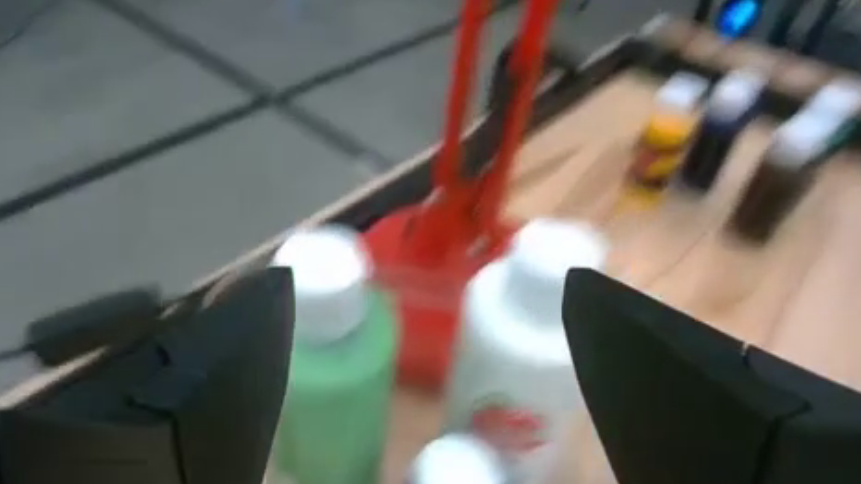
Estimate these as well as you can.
Sweeping your gaze from the left side of the picture, which of the white bottle near (534, 309) or the green bottle near (339, 338) would you notice later?
1) the green bottle
2) the white bottle
2

Copying the photo's arrangement of the green bottle near (339, 338) and the white bottle near (534, 309) onto a shelf, which side would the green bottle near (339, 338) occupy, right or left?
1) right
2) left
2

